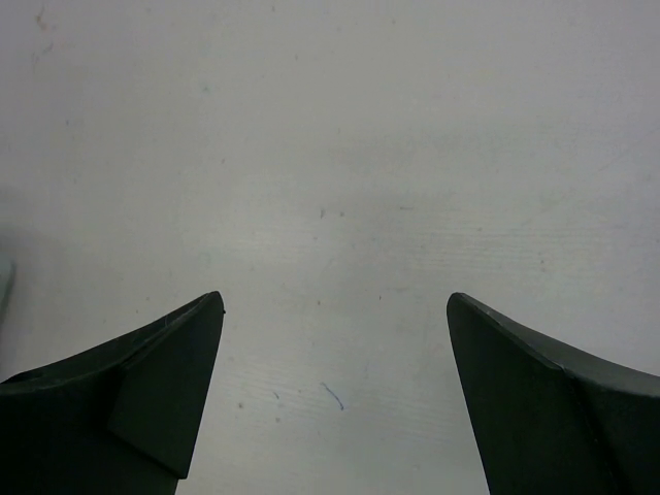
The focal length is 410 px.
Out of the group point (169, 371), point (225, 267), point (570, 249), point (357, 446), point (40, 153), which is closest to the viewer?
point (169, 371)

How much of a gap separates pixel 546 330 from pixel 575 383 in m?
0.209

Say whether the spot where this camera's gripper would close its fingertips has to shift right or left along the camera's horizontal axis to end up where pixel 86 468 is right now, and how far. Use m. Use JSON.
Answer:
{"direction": "left", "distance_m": 0.043}

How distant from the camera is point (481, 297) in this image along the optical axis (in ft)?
0.886

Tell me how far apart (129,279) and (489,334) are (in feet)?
1.085

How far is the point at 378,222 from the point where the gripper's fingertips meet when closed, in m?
0.155

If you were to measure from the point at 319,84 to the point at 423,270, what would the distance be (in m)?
0.169

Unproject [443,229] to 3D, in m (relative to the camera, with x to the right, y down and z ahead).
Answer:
(0.073, -0.017, 0.282)

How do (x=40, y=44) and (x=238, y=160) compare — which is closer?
(x=238, y=160)

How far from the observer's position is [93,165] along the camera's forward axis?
1.245 ft

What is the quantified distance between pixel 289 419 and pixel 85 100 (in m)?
0.357

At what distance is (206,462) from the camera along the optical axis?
0.314 m

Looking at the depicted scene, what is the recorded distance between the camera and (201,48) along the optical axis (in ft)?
1.175

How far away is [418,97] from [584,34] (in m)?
0.115

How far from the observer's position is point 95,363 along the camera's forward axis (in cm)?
8.1

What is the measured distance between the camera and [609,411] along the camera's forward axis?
0.061m

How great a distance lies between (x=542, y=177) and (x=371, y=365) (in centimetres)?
17.2

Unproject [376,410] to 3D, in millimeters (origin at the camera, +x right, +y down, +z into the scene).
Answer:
(27, 109, 281)

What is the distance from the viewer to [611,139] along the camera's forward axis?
0.258 m

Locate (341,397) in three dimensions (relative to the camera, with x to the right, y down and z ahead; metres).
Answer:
(0.003, 0.103, 0.289)

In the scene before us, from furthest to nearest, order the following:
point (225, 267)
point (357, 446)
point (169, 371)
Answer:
point (225, 267) > point (357, 446) > point (169, 371)

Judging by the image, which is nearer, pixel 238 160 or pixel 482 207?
pixel 482 207

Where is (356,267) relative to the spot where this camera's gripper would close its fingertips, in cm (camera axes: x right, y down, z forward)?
(1.4, -0.8, 14.7)

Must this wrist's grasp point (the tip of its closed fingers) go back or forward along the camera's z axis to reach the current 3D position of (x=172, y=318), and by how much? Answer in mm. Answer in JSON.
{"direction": "back", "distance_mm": 35}

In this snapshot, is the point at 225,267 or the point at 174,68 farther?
the point at 174,68

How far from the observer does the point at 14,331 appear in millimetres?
385

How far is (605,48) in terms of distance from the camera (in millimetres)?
265
